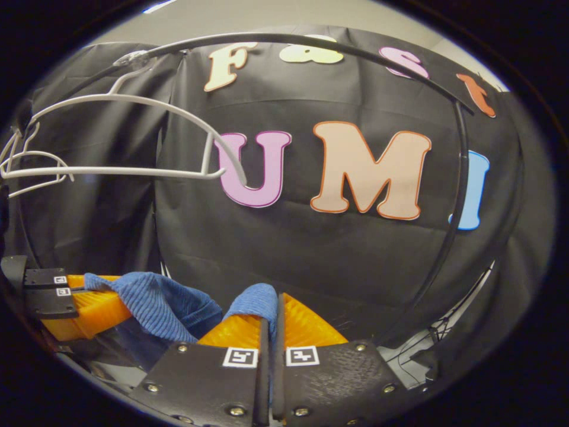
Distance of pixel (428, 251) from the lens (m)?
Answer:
approx. 0.469 meters
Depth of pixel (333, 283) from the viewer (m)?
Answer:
approx. 0.580 meters
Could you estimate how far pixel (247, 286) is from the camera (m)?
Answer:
approx. 0.675 meters
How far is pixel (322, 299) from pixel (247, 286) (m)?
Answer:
approx. 0.297 meters
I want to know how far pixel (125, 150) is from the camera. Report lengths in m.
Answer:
approx. 0.507 meters
